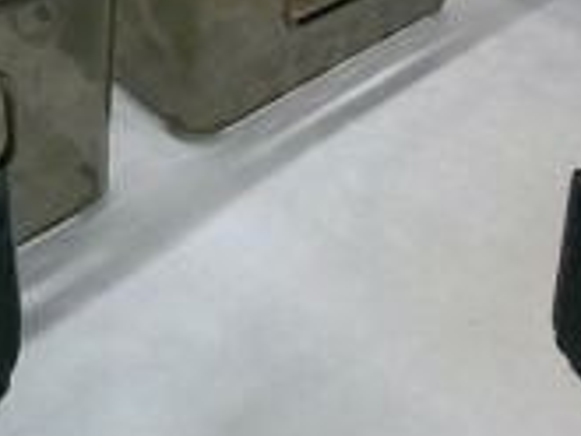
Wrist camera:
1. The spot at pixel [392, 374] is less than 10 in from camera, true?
yep
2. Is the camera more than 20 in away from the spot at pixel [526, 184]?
nope
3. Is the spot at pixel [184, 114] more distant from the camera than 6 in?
yep
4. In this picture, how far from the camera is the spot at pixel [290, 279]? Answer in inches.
approximately 8.3 in
